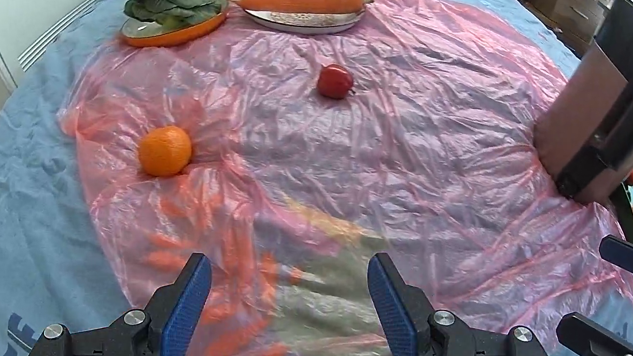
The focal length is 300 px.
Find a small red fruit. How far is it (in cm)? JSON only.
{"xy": [335, 81], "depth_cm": 26.9}
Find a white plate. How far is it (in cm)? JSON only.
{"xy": [305, 21], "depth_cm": 36.4}
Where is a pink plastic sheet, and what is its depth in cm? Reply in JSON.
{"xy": [382, 154], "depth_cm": 23.9}
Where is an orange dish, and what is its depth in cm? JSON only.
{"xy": [175, 35], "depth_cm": 33.7}
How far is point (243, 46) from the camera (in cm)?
32.0
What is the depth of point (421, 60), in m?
0.317
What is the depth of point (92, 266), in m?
0.180
